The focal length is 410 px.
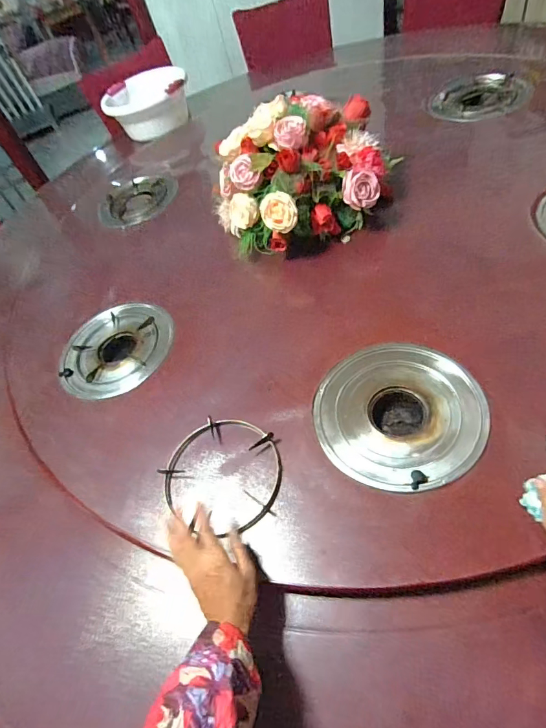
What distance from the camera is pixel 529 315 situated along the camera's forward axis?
2.368 ft

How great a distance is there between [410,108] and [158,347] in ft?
5.758

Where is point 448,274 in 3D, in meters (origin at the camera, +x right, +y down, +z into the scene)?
(0.355, -0.181, 0.818)

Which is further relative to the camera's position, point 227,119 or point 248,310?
point 227,119

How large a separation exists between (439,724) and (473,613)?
4.90 inches

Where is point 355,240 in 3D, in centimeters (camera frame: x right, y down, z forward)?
(19.4, -29.2, 95.4)

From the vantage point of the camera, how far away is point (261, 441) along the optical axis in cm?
65.7

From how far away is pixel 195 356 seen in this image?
0.821m

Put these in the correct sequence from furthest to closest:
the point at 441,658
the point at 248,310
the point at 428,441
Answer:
1. the point at 248,310
2. the point at 428,441
3. the point at 441,658

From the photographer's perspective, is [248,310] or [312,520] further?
[248,310]

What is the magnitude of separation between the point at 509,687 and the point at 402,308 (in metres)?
0.580

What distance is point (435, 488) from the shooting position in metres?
0.561

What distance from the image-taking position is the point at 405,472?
58.8 centimetres

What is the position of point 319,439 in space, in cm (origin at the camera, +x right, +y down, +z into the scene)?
(7.4, 12.1, 64.7)

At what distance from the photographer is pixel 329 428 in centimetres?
65.7

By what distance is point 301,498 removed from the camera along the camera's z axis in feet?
1.970

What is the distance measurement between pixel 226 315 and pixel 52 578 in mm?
588

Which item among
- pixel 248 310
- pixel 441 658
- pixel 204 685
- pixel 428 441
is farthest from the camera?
pixel 248 310

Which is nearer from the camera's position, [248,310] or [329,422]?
[329,422]

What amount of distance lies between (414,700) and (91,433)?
651 millimetres

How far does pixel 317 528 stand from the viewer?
22.61 inches

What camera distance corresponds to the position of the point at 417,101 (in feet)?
5.989

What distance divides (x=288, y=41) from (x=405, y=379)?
176.8cm
